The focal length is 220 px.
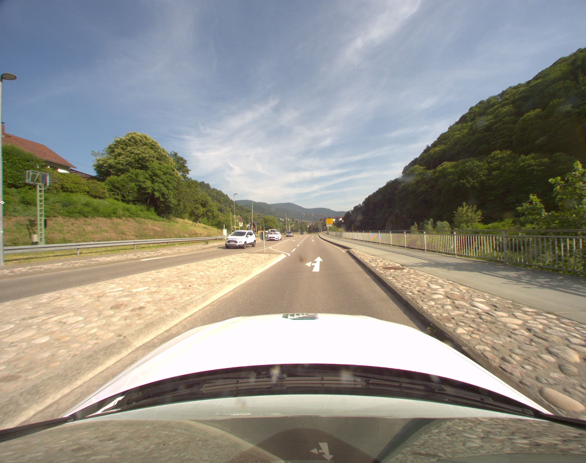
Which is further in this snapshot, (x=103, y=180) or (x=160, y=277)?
(x=103, y=180)

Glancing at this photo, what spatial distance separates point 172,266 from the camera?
829 cm

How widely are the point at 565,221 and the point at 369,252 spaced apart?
789 cm

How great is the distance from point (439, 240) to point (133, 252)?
2038cm

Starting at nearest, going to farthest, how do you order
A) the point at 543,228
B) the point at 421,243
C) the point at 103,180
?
the point at 543,228 < the point at 421,243 < the point at 103,180

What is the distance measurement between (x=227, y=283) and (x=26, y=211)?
30203 mm

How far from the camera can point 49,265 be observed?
9.24 m

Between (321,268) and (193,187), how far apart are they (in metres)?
53.5

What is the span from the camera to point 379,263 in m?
8.87

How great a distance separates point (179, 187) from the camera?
4532 cm

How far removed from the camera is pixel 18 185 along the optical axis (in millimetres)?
23841

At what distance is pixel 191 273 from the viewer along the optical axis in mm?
6699

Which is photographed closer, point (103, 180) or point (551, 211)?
point (551, 211)

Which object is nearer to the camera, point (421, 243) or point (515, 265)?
point (515, 265)

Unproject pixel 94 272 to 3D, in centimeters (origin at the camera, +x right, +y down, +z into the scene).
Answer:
(-734, 151, 793)

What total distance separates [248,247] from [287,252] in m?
5.91

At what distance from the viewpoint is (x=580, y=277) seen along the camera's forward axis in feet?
17.9

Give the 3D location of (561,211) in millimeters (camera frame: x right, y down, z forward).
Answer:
(7881, -550, 6549)

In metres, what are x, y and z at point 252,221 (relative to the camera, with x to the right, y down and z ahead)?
(-15.58, -2.88, 76.04)

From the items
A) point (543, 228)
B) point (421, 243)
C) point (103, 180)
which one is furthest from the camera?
point (103, 180)

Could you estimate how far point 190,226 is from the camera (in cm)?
4683

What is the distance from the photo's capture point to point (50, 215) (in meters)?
23.6

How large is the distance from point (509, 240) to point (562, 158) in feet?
343
